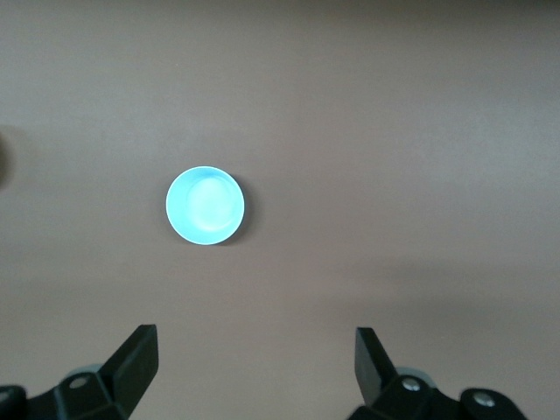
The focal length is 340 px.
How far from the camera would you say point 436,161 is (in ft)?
1.799

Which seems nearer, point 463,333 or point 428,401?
point 428,401

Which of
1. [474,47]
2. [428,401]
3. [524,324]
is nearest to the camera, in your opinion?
[428,401]

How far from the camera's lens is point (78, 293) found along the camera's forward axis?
578 mm

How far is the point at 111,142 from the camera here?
21.79 inches

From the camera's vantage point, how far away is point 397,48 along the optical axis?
53.3cm

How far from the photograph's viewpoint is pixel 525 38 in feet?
1.737

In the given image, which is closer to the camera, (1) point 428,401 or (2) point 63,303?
(1) point 428,401

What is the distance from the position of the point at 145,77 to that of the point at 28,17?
0.677ft

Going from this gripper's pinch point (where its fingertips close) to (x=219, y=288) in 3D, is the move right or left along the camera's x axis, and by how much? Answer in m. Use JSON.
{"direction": "left", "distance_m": 0.096}

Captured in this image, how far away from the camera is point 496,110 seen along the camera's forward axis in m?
0.540

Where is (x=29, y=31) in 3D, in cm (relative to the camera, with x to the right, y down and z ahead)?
(-40.6, -28.8, 53.9)

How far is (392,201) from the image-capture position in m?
0.555

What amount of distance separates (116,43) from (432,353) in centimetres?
73.6

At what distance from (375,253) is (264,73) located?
34.4 centimetres

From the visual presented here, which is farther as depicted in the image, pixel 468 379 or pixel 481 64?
pixel 468 379

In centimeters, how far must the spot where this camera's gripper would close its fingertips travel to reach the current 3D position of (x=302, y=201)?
40.3

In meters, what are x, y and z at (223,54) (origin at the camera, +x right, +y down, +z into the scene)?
(-0.094, -0.250, 0.538)

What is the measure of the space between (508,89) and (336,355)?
0.521 meters

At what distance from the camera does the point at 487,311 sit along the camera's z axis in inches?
22.44

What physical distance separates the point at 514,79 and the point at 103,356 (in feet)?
2.720

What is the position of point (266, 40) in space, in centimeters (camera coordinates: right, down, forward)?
(-2.5, -27.1, 53.5)

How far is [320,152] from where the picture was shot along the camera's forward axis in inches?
21.66

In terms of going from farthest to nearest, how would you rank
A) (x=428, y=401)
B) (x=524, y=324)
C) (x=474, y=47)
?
(x=524, y=324) > (x=474, y=47) > (x=428, y=401)

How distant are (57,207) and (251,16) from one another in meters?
0.449

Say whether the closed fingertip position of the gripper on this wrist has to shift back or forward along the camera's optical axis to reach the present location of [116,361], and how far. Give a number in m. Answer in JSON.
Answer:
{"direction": "back", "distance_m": 0.045}

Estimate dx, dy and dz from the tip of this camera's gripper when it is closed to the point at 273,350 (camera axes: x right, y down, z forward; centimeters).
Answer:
(-0.4, 18.0, 41.8)
